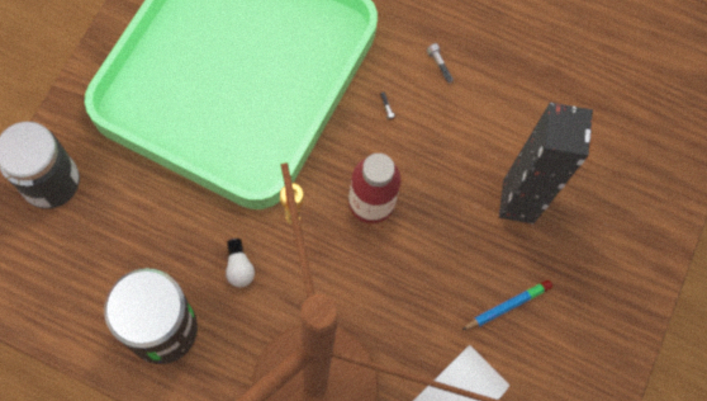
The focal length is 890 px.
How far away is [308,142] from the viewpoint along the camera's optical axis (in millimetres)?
947

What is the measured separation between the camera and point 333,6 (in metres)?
1.035

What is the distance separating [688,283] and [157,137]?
122.6 centimetres

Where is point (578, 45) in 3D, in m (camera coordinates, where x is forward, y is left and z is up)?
(1.037, -0.257, 0.178)

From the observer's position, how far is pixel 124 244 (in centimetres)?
93.4

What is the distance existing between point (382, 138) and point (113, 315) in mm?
358

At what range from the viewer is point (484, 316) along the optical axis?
91.8cm

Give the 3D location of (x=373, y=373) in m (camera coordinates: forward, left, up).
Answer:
(0.889, -0.020, -0.173)

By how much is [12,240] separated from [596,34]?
0.693 m

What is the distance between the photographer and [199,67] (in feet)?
3.287

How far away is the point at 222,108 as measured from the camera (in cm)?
98.7

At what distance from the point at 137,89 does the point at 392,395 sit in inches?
17.21

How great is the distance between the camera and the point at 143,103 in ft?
3.229

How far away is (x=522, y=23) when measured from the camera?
41.06 inches

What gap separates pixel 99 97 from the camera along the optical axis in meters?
0.975

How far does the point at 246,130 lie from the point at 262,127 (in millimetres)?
18

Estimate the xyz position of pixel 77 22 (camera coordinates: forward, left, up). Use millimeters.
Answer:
(1918, 601, 389)
